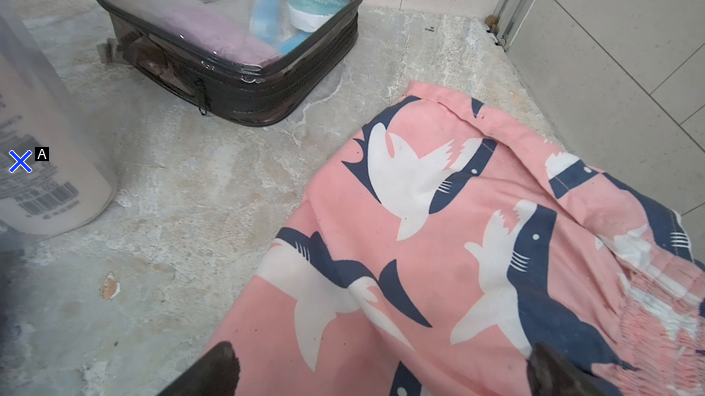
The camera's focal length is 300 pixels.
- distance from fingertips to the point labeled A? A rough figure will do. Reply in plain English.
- It's 16 cm.
